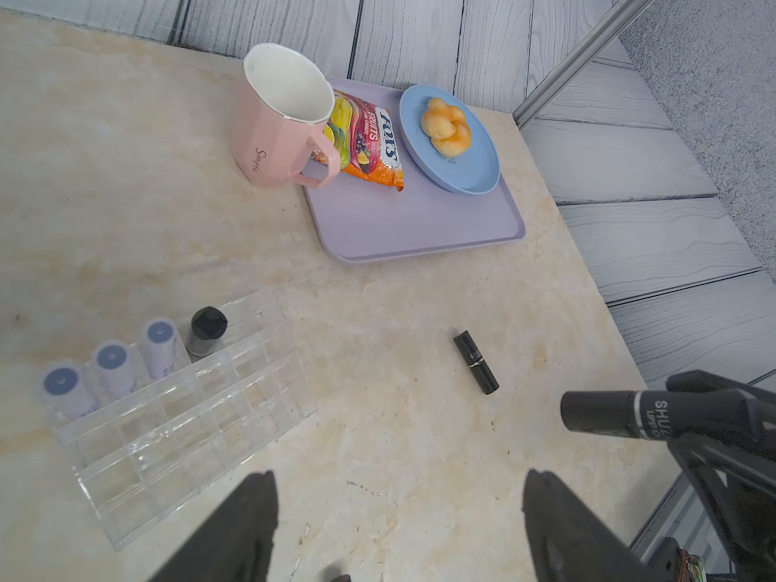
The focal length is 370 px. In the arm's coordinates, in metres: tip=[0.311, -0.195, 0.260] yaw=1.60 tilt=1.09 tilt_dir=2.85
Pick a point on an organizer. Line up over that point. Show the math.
Organizer: pixel (171, 455)
Going straight down, the gripper lands at: (223, 497)
Offset right in the image ≈ -0.042 m
Offset up in the image ≈ 0.024 m
Image right, in the arm's axes = (cos(yaw), sin(yaw)) = (cos(1.60), sin(1.60)) = (-0.029, 1.000)
Image up, in the arm's axes = (-sin(yaw), cos(yaw)) = (-1.000, -0.029)
Move = offset right * image right + offset up * image up = -0.042 * (-0.029, 1.000) + 0.024 * (-1.000, -0.029) = (-0.023, -0.043) m
Target = tip + move = (0.311, -0.195) + (-0.023, -0.043) = (0.288, -0.238) m
Length of the move = sqrt((-0.023)^2 + (-0.043)^2) = 0.049 m
Lined up to begin with (within 0.02 m)? 0.049 >= 0.02, so no
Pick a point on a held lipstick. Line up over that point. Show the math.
Held lipstick: pixel (608, 412)
Going straight down, the gripper lands at: (223, 497)
Offset right in the image ≈ 0.111 m
Offset up in the image ≈ 0.028 m
Image right, in the arm's axes = (cos(yaw), sin(yaw)) = (cos(1.60), sin(1.60)) = (-0.029, 1.000)
Image up, in the arm's axes = (-sin(yaw), cos(yaw)) = (-1.000, -0.029)
Move = offset right * image right + offset up * image up = 0.111 * (-0.029, 1.000) + 0.028 * (-1.000, -0.029) = (-0.031, 0.110) m
Target = tip + move = (0.311, -0.195) + (-0.031, 0.110) = (0.280, -0.085) m
Length of the move = sqrt((-0.031)^2 + 0.110^2) = 0.114 m
Lined up to begin with (within 0.02 m)? 0.114 >= 0.02, so no
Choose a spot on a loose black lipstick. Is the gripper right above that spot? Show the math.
Loose black lipstick: pixel (476, 361)
Going straight down, the gripper lands at: (223, 497)
Offset right in the image ≈ 0.256 m
Offset up in the image ≈ 0.134 m
Image right, in the arm's axes = (cos(yaw), sin(yaw)) = (cos(1.60), sin(1.60)) = (-0.029, 1.000)
Image up, in the arm's axes = (-sin(yaw), cos(yaw)) = (-1.000, -0.029)
Move = offset right * image right + offset up * image up = 0.256 * (-0.029, 1.000) + 0.134 * (-1.000, -0.029) = (-0.141, 0.252) m
Target = tip + move = (0.311, -0.195) + (-0.141, 0.252) = (0.170, 0.057) m
Length of the move = sqrt((-0.141)^2 + 0.252^2) = 0.289 m
Lined up (within 0.02 m)? 0.289 >= 0.02, so no
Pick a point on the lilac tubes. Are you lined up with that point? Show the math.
Lilac tubes: pixel (111, 367)
Going straight down, the gripper lands at: (223, 497)
Offset right in the image ≈ -0.083 m
Offset up in the image ≈ 0.053 m
Image right, in the arm's axes = (cos(yaw), sin(yaw)) = (cos(1.60), sin(1.60)) = (-0.029, 1.000)
Image up, in the arm's axes = (-sin(yaw), cos(yaw)) = (-1.000, -0.029)
Move = offset right * image right + offset up * image up = -0.083 * (-0.029, 1.000) + 0.053 * (-1.000, -0.029) = (-0.051, -0.085) m
Target = tip + move = (0.311, -0.195) + (-0.051, -0.085) = (0.260, -0.280) m
Length of the move = sqrt((-0.051)^2 + (-0.085)^2) = 0.099 m
Lined up (within 0.02 m)? 0.099 >= 0.02, so no
